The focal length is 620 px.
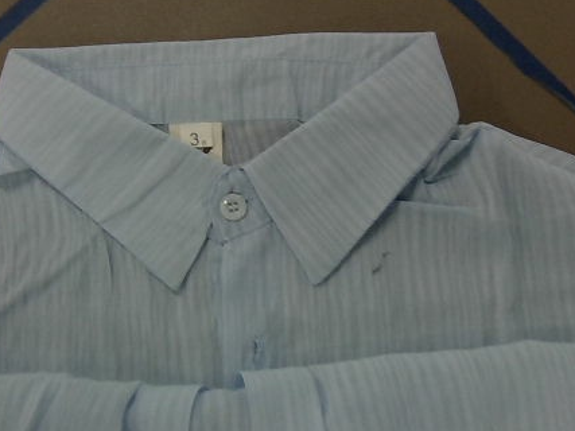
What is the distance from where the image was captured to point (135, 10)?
0.994ft

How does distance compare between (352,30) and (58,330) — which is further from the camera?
(352,30)

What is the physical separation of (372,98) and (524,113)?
0.071 meters

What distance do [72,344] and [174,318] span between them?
4.8cm

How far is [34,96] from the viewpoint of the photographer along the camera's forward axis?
0.965 ft

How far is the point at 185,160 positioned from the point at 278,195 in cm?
4.7

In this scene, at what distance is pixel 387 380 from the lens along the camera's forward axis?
0.277m

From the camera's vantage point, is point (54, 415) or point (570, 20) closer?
point (54, 415)

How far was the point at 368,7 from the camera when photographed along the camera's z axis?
0.304 m

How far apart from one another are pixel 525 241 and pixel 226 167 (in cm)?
14.1

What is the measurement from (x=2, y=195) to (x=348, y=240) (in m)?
0.164

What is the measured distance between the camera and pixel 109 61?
297 millimetres

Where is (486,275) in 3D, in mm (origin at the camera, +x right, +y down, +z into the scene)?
(90, 27, 285)

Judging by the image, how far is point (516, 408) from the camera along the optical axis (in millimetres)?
272

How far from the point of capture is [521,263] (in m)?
0.285

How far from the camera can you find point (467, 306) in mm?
283

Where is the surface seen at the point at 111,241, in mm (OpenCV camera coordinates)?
(-82, 12, 288)

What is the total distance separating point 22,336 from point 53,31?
0.479 ft

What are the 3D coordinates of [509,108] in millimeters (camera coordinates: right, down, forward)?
(104, -50, 296)

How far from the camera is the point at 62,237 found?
0.288 m
